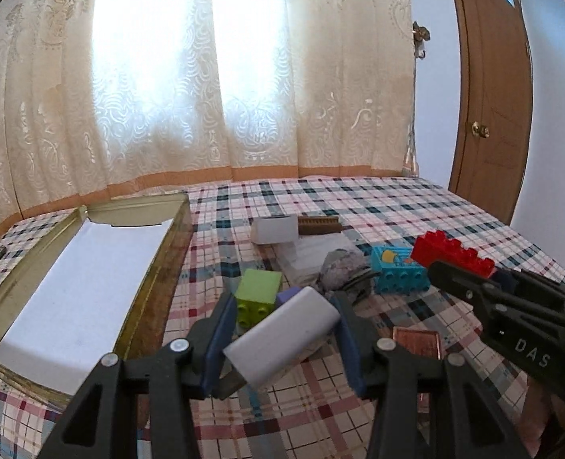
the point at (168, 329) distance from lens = 0.18 m
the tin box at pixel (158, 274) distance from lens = 0.18 m
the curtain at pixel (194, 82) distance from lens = 0.38 m
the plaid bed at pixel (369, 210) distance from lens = 0.40 m
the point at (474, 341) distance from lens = 0.15 m
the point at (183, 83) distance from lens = 0.38 m
